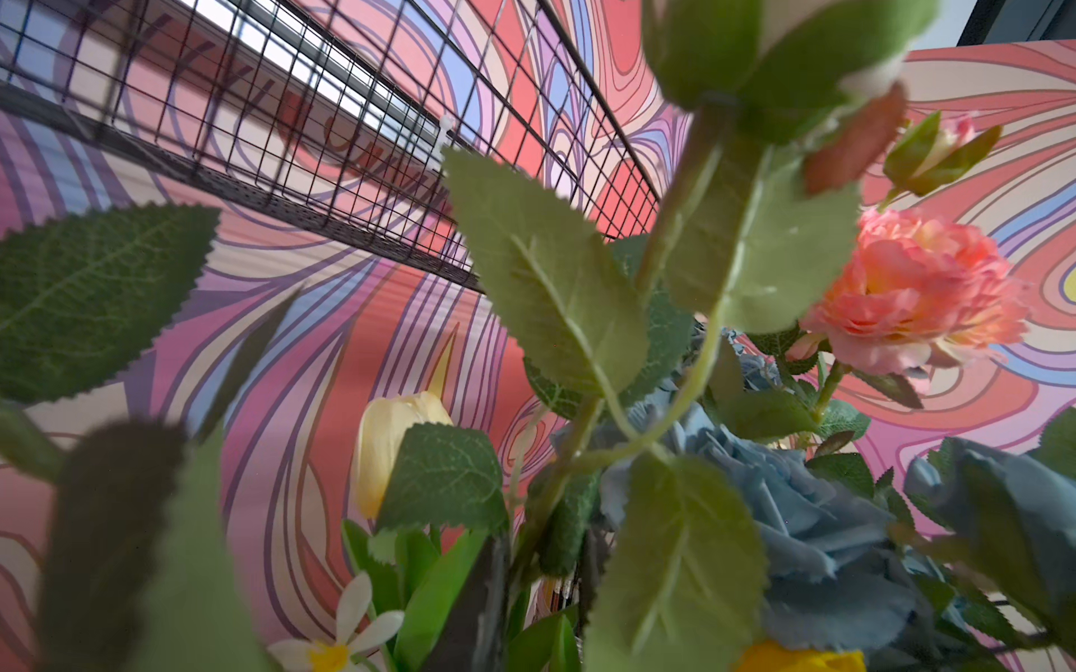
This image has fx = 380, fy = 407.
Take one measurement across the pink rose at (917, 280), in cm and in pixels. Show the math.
True size ≈ 6.7 cm
Edges: (901, 372), (929, 219)
Size in pixels = √((929 - 901)² + (372 - 219)²) = 156 px
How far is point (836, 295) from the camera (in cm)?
15.9
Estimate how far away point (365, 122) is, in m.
0.233
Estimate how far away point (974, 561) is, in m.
0.122
